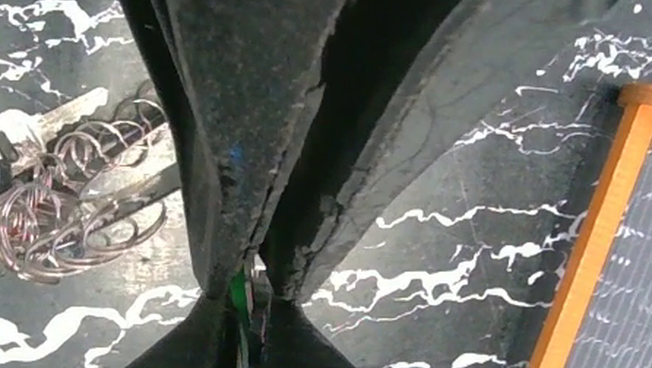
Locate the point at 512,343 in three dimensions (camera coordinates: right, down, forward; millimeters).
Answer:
(114, 99, 395)

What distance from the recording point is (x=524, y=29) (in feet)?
0.202

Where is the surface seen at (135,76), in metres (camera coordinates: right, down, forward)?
(-0.082, -0.046, 0.270)

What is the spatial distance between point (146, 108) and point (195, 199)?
0.178m

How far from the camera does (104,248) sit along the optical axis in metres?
0.279

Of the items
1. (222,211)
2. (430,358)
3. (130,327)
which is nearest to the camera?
(222,211)

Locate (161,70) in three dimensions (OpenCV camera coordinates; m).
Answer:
(-0.028, -0.019, 0.106)

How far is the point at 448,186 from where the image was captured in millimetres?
349

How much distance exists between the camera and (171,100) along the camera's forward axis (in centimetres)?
10.8

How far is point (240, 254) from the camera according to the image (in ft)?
0.327

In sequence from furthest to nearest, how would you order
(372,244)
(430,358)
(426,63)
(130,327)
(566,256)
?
1. (566,256)
2. (430,358)
3. (372,244)
4. (130,327)
5. (426,63)

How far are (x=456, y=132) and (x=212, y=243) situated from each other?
0.042 meters

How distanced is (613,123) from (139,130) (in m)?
0.278

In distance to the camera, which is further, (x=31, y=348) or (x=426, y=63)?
(x=31, y=348)

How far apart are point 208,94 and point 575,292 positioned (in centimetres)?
35.8

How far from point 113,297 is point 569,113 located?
26.9 centimetres

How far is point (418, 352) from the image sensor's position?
14.39 inches

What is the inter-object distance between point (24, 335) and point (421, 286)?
0.206 meters

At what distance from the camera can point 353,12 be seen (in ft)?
0.219

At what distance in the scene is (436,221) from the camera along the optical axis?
0.351m

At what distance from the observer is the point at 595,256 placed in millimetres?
378

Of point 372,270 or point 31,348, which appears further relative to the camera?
point 372,270

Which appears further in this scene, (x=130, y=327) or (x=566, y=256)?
(x=566, y=256)
